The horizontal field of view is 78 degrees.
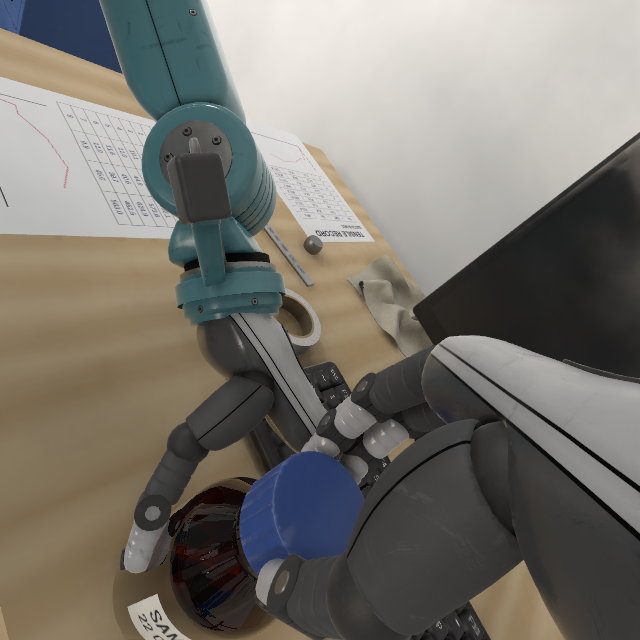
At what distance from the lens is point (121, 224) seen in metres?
0.383

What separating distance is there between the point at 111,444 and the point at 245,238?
0.170 metres

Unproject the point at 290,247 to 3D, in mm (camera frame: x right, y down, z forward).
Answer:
(-42, -104, 560)

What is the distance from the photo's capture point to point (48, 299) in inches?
11.62

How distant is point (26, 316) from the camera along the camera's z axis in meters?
0.278

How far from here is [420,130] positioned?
803 mm

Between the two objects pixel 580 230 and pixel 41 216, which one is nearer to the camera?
pixel 41 216

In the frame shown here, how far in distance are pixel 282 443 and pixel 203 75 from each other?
27.2 cm

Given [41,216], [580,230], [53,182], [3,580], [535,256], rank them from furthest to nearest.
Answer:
[535,256], [580,230], [53,182], [41,216], [3,580]

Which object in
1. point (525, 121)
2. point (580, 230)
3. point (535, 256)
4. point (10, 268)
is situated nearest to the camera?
point (10, 268)

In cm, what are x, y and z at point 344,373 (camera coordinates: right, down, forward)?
(2.9, 6.4, 47.1)

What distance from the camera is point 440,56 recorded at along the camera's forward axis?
0.763 meters

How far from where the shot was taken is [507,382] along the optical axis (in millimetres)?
86

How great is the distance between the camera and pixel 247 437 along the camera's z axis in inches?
13.20

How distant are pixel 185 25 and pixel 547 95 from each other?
26.51 inches

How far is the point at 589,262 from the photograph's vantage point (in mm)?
401

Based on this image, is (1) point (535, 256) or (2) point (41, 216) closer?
(2) point (41, 216)

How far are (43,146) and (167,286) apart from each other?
18.1cm

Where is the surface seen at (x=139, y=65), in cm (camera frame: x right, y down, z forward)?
(-10.2, -14.4, 22.1)

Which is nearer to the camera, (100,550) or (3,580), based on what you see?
(3,580)

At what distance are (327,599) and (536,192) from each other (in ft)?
2.499

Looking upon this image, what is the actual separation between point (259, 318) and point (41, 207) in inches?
10.06

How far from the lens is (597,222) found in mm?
396
